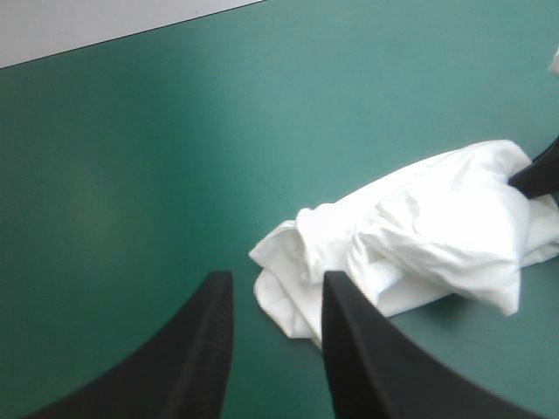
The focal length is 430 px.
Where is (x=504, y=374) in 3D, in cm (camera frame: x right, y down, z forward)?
(19.0, 15.5, 36.2)

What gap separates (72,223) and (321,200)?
264mm

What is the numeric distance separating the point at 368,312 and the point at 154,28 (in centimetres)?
55.9

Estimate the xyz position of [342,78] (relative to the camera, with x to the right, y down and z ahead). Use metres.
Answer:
(0.078, -0.128, 0.508)

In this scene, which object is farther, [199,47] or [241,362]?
[199,47]

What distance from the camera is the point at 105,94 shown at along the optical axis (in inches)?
20.83

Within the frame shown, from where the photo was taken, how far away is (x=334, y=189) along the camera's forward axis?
0.449 metres

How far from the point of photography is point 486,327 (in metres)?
0.379

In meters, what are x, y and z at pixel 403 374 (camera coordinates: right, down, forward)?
(0.021, 0.030, 0.070)

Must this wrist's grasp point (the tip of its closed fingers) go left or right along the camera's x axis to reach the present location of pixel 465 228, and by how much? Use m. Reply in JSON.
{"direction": "right", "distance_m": 0.132}

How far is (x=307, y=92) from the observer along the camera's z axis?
0.505 meters

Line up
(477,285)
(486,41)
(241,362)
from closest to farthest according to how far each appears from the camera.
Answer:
(477,285) < (241,362) < (486,41)

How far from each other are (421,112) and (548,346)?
0.254 m

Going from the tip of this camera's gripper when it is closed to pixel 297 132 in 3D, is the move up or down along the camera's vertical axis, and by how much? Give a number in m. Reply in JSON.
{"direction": "up", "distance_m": 0.094}

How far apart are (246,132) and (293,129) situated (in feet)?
0.172

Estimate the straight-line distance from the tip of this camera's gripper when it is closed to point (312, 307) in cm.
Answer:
24.8

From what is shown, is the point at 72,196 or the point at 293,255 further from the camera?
the point at 72,196

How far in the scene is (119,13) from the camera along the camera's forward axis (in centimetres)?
57.2

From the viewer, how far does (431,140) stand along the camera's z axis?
46.3 centimetres

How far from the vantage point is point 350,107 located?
49.0cm

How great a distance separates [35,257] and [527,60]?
1.884ft

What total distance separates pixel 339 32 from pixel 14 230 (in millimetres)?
434

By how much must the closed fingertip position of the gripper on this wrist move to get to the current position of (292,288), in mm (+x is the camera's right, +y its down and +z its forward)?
(12, 53, 245)

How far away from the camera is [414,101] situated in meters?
0.485

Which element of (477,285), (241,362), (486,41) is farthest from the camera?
(486,41)

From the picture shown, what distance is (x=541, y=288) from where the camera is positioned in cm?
38.8
